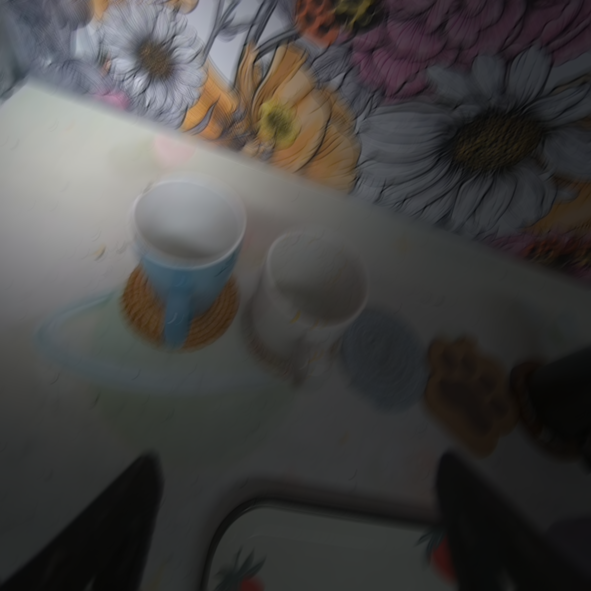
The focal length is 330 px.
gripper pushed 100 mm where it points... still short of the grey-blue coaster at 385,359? Yes
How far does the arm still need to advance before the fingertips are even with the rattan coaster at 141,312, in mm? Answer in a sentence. The axial distance from the jaws to the rattan coaster at 141,312 is 205 mm.
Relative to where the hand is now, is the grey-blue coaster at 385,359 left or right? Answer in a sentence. Relative to the gripper, the grey-blue coaster at 385,359 is on the right.
